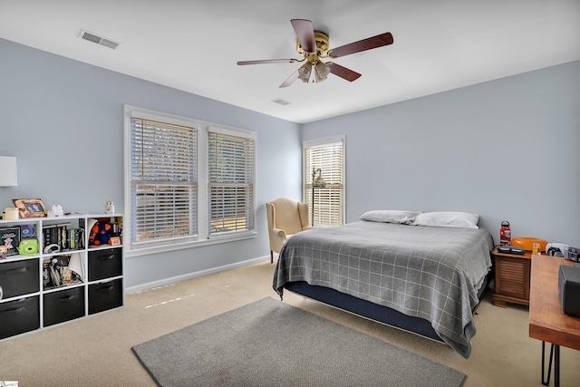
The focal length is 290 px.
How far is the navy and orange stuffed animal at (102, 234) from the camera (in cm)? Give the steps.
Endpoints: (99, 221), (99, 245)
Actual size ≈ 25.4 cm
Size in pixels = 245 - 221 = 24 px
Distance = focal length × actual size / size in pixels = 290 × 25.4 / 24 = 306.9 cm
